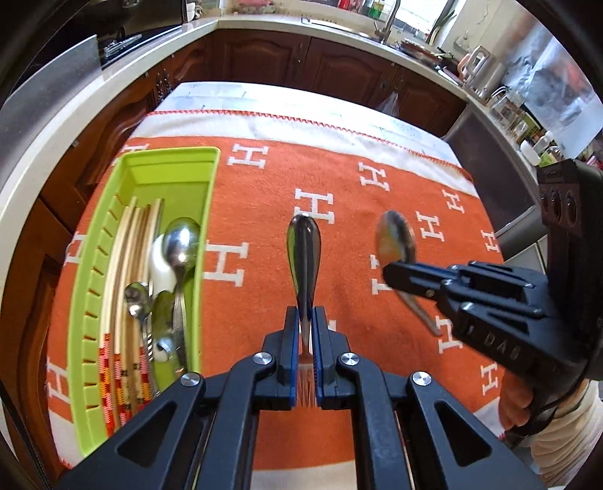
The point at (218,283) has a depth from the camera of 0.197 m.
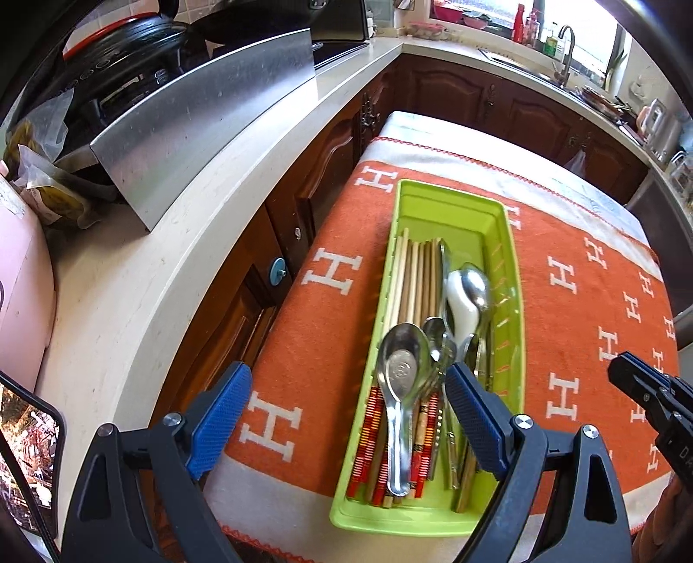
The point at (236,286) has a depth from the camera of 0.253 m.
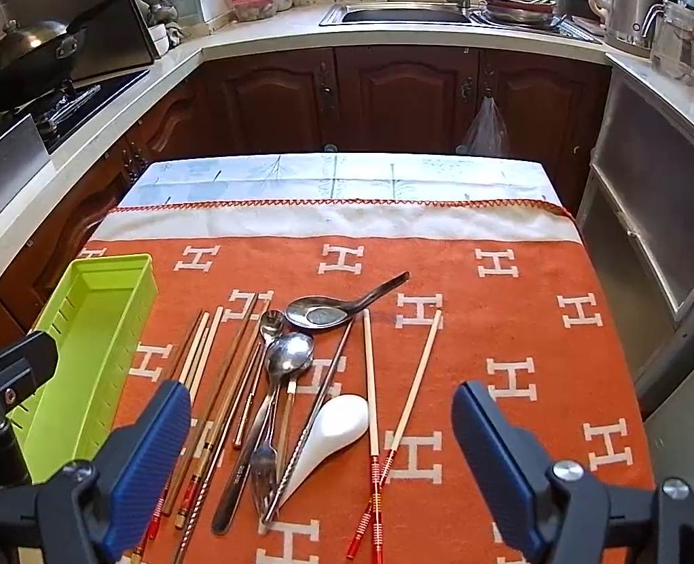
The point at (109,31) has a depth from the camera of 0.782 m.
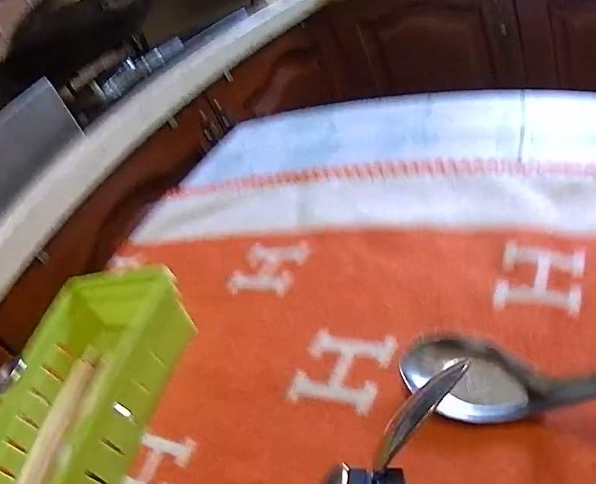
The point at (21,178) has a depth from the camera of 0.449 m.
